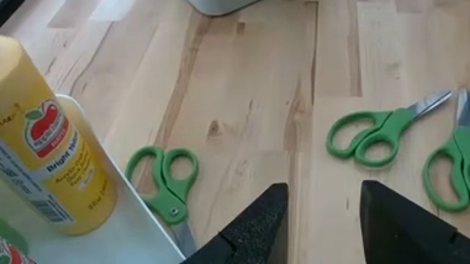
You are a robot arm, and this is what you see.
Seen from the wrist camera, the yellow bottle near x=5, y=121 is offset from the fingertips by 147 mm left.
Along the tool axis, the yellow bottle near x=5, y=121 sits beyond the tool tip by 83 mm.
